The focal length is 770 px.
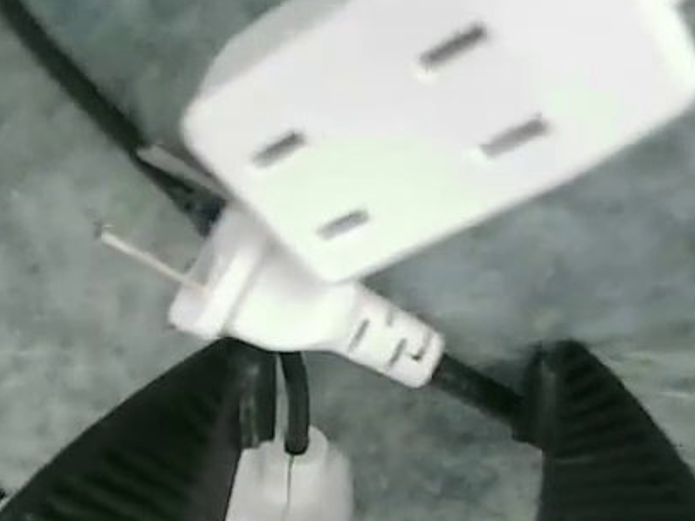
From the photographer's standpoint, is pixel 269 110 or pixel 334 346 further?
pixel 334 346

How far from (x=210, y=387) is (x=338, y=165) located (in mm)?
47

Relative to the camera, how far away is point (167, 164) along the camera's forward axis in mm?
107

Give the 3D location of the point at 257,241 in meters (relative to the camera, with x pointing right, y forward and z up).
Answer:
(-0.011, 0.097, 0.002)

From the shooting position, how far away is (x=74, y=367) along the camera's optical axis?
136mm

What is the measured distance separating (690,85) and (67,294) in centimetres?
9.8

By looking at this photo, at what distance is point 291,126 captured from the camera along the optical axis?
0.078m

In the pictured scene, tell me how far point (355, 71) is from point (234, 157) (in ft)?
0.055

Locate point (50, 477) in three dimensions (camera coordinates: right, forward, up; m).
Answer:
(-0.034, 0.091, -0.025)

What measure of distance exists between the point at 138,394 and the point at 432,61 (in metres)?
0.064

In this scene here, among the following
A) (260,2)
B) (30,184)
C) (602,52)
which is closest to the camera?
(602,52)

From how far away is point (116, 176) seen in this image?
4.37 inches

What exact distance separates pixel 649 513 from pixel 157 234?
0.075 m

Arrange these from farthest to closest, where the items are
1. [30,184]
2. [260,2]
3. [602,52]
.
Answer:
[30,184], [260,2], [602,52]

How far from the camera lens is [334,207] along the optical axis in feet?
0.274

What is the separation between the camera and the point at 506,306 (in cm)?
10.9

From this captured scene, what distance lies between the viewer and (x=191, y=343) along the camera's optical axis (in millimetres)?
127

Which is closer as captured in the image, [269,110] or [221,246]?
[269,110]

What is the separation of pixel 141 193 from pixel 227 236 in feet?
0.067

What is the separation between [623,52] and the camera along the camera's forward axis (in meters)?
0.068

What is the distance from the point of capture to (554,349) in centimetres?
11.1

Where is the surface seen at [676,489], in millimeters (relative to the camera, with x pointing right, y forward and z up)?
(38, 92, -26)

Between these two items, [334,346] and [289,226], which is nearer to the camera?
[289,226]
